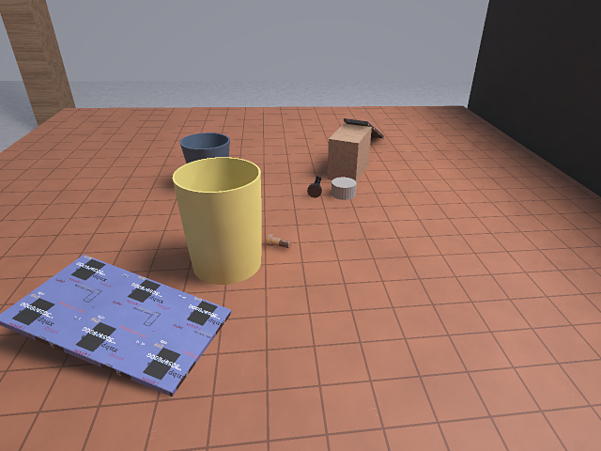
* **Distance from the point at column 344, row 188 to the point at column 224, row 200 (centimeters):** 28 cm
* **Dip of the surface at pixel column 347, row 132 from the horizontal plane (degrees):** 0 deg
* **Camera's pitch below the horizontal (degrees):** 31 deg
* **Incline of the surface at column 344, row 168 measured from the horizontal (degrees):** 90 deg
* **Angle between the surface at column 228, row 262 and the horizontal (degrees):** 87 deg
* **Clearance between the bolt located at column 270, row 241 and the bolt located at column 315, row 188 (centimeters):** 14 cm
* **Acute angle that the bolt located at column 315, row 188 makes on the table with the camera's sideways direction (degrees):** 80 deg
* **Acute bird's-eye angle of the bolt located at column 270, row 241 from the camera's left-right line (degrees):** 25 deg
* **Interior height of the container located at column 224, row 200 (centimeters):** 12 cm
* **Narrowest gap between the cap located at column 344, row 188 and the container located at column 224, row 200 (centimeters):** 19 cm
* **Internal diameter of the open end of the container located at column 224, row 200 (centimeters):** 9 cm
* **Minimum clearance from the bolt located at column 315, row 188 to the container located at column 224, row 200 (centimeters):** 17 cm
